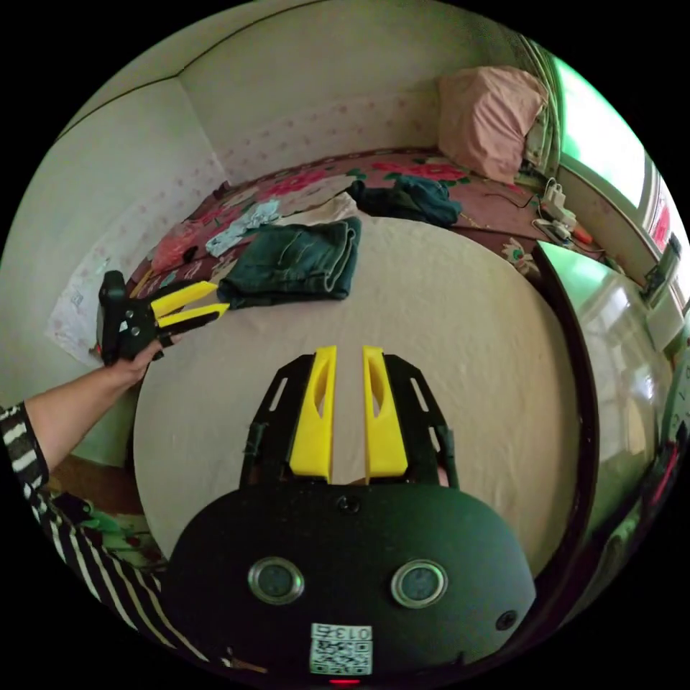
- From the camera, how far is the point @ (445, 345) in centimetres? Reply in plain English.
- 30.0cm, roughly.
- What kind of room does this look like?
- It looks like a bedroom, with floral bedding and a window.
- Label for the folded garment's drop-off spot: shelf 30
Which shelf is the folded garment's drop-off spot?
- The drop-off spot is shelf 30.
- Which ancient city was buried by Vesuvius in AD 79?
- Pompeii was buried by the eruption of Mount Vesuvius in AD 79.
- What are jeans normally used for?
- Wearing on the legs
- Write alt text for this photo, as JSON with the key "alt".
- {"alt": "Fisheye view of yellow-tipped grippers over a beige surface with folded jeans and other clothes"}
